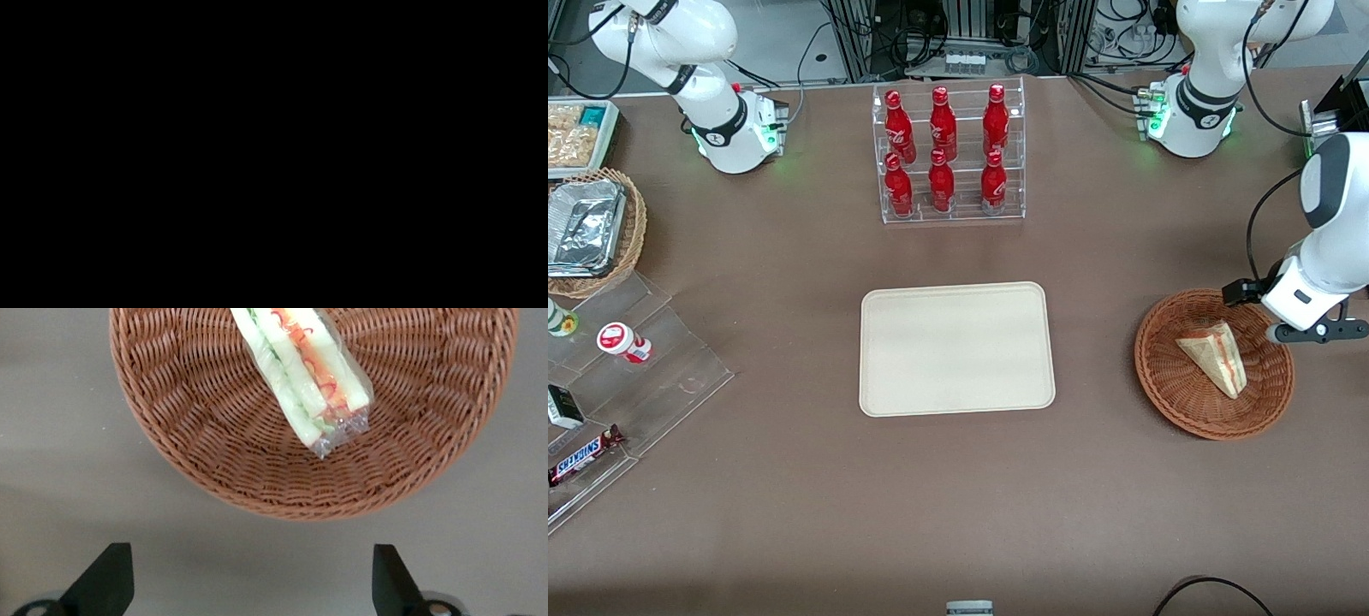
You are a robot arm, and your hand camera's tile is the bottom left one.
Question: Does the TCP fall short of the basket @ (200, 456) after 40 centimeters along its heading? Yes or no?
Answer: no

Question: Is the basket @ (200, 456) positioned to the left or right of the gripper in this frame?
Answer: left

